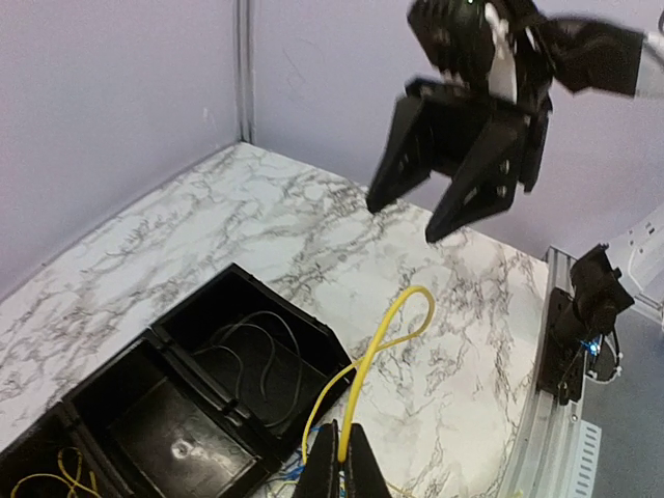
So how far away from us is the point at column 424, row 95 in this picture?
~206 millimetres

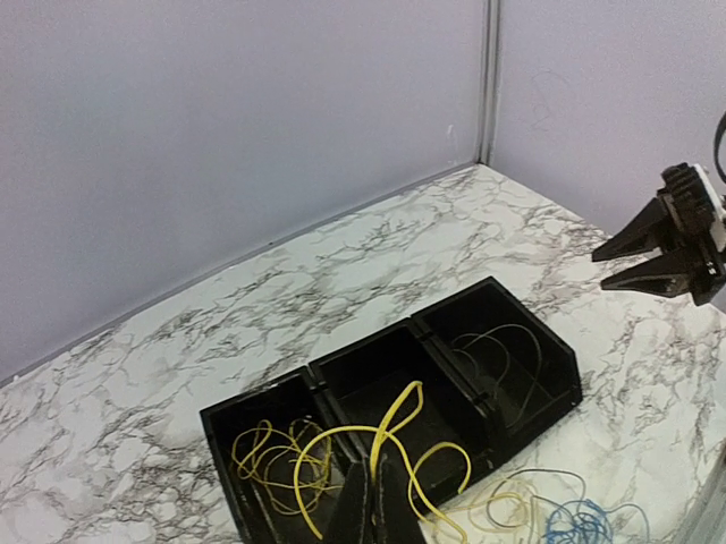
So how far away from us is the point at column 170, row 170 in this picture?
~500 millimetres

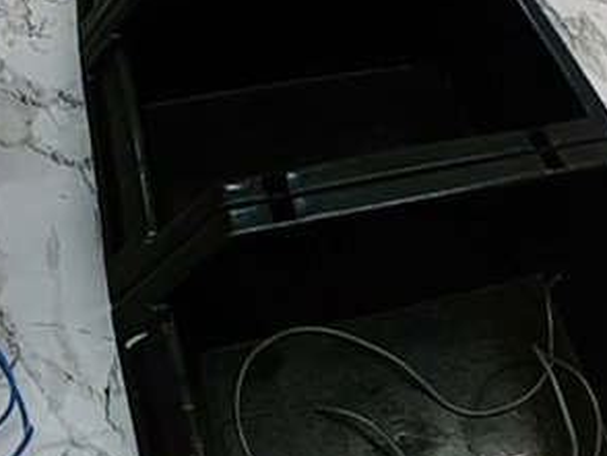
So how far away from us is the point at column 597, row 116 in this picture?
~231 millimetres

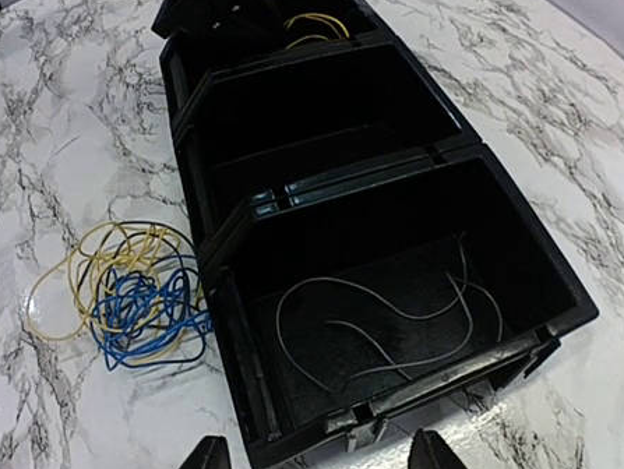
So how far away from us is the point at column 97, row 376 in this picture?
~276 millimetres

